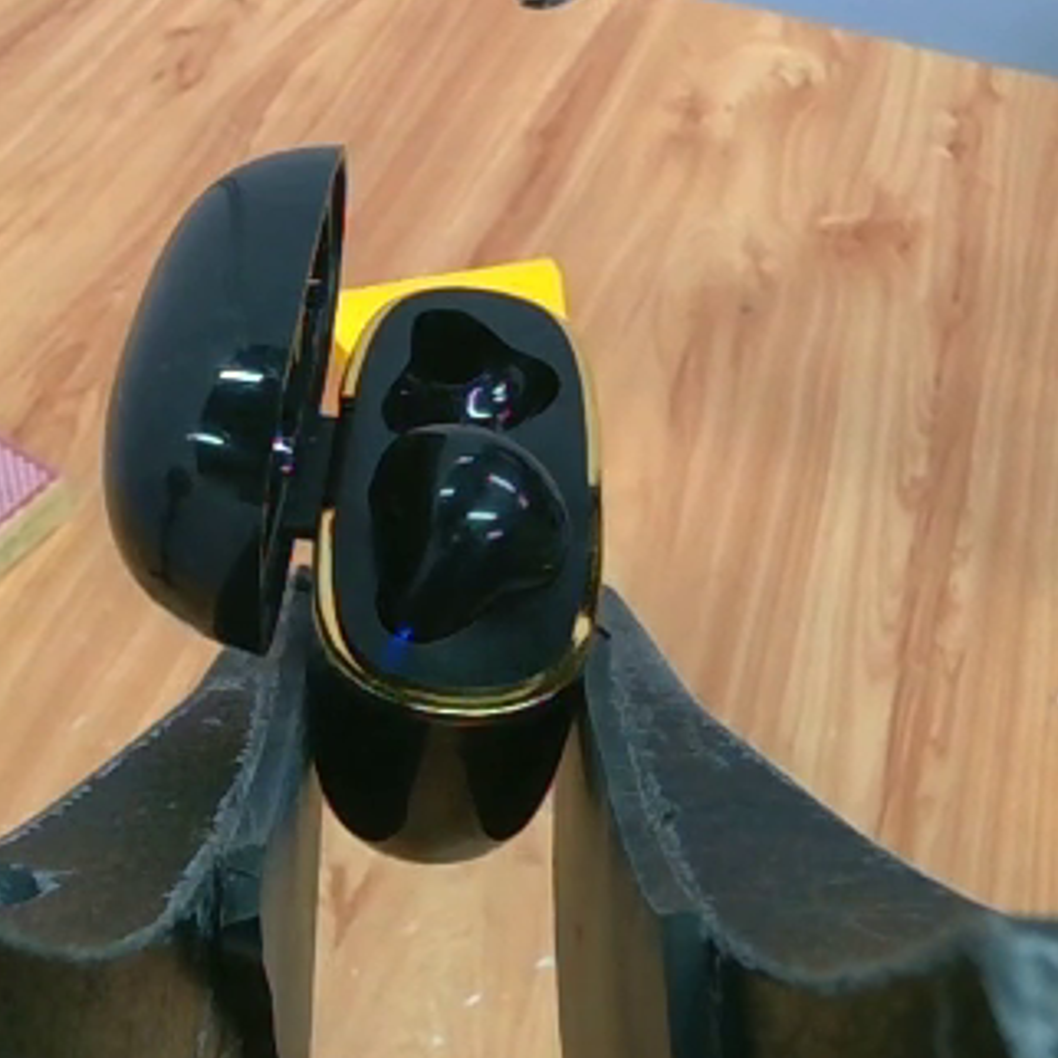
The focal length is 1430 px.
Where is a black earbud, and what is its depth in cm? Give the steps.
Position in the image: (464, 494)
Opposite edges: (463, 426), (477, 620)
Apparent size = sqrt((477 - 463)^2 + (620 - 426)^2) = 195 px
Physical size ≈ 1.5 cm
Distance from the camera = focal length * physical size / apparent size = 1430 * 1.5 / 195 = 11.0 cm
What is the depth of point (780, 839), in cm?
8.5
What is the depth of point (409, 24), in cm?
68.4
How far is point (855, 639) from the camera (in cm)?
45.6
